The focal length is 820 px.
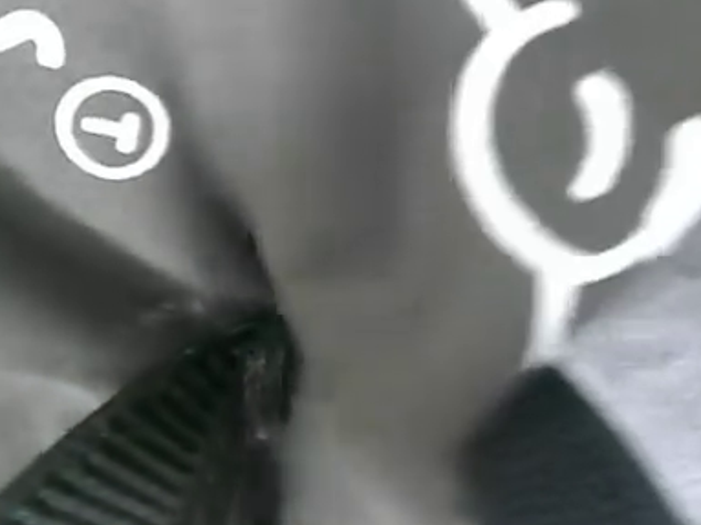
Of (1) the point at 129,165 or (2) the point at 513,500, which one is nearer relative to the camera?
(2) the point at 513,500

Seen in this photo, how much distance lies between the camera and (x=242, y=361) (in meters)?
0.12

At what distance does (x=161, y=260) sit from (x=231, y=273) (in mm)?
10

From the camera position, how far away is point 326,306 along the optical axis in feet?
0.39

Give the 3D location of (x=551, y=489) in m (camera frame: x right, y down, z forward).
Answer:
(0.022, 0.025, 0.094)

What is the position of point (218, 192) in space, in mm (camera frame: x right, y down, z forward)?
(-18, -10, 115)

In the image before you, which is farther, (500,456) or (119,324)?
(119,324)

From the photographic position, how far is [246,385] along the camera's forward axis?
11.6cm

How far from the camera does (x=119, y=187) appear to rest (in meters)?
0.12

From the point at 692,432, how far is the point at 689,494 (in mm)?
14

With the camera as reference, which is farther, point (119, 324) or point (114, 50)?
point (119, 324)

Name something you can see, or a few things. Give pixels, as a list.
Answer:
- dark shirt [299,33]

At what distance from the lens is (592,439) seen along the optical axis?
102 mm

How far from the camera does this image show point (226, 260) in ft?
0.40

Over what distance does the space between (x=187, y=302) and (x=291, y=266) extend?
19 mm

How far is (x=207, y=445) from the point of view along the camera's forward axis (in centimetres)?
10.2

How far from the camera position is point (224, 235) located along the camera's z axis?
0.12 meters

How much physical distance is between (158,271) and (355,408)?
35 mm
